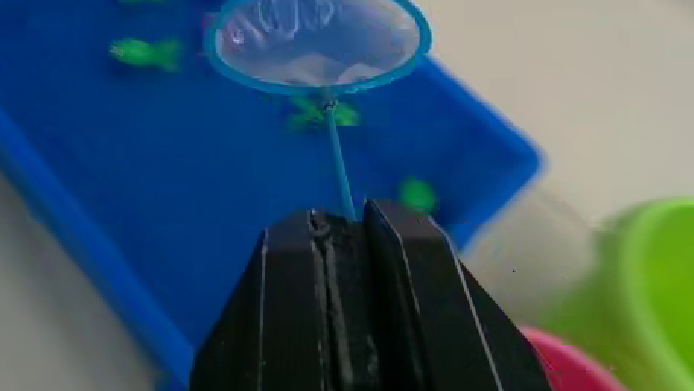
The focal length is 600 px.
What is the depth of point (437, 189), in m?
0.33
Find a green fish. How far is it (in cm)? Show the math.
Location: (140, 54)
Edges: (110, 53), (180, 56)
Size in pixels = sqrt((180 - 110)^2 + (56 - 53)^2) = 70 px
True size ≈ 3.9 cm
Distance from the camera = focal length * true size / size in pixels = 600 * 3.9 / 70 = 33.4 cm
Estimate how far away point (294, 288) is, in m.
0.07
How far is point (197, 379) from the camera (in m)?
0.06
